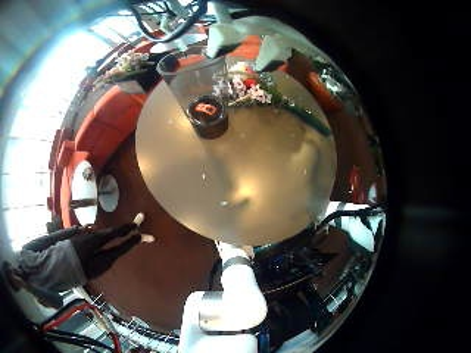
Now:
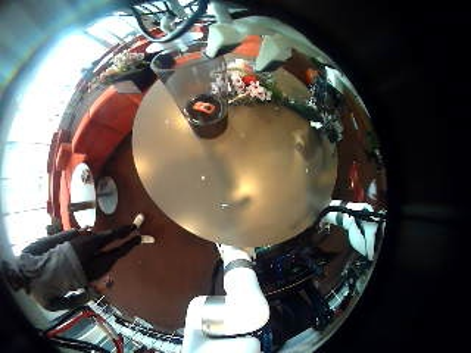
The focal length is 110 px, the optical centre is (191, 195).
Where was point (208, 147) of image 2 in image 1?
[209, 148]
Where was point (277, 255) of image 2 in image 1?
[275, 255]
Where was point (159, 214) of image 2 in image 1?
[160, 213]
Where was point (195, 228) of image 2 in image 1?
[195, 227]
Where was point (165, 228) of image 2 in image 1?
[165, 228]
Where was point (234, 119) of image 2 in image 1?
[235, 121]
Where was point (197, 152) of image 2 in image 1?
[199, 152]
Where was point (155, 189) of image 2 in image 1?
[156, 188]
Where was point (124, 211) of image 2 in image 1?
[124, 209]
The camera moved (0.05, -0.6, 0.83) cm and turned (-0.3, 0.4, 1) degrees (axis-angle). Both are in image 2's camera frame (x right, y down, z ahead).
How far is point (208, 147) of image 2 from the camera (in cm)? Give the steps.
Same point in image 1: (209, 148)
Lens distortion: small
With the camera's turn undone = (209, 148) rotated by (0.3, -0.4, -1) degrees = (207, 147)
Parallax in x = 207 − 208 = -1 px, too small to triangulate
Depth by eye ≈ 33.0 cm
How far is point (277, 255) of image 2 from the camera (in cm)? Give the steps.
Same point in image 1: (275, 255)
Lens distortion: too large to triangulate
Depth by eye ≈ 36.1 cm
